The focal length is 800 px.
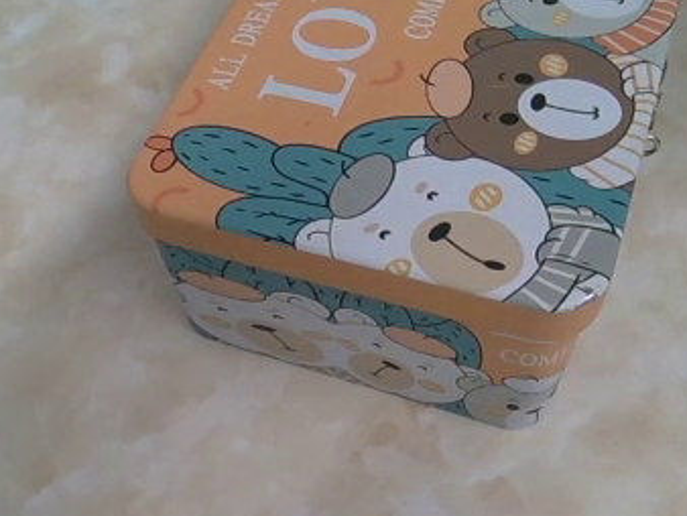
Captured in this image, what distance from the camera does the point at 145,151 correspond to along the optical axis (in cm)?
22.3

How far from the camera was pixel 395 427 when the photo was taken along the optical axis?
24.9cm

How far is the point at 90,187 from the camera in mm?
315

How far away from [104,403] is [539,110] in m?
0.162

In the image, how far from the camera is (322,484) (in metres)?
0.239

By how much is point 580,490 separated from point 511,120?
10.8 cm

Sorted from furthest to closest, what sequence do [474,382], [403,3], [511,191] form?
[403,3] → [474,382] → [511,191]

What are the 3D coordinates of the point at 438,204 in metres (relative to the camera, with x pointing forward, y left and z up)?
(0.206, -0.023, 0.013)

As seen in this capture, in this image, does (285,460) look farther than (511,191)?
Yes

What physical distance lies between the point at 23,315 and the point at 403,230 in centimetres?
15.5

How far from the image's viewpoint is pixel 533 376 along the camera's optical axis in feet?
0.711

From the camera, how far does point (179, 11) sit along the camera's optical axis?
1.227 ft

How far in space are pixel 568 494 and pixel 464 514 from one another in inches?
1.22

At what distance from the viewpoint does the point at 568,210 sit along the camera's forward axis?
0.203 meters

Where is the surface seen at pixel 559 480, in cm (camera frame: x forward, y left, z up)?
(23.7, -6.4, -6.6)

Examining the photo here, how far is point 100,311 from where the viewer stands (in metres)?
0.281

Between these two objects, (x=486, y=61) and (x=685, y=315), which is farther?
(x=685, y=315)

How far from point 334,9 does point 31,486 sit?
177 mm

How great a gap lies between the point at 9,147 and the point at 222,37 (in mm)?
134

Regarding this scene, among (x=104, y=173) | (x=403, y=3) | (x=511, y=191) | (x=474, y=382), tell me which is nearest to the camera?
(x=511, y=191)

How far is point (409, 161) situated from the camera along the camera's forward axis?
21.6 cm

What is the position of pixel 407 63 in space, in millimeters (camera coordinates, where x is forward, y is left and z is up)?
(237, -18, 55)
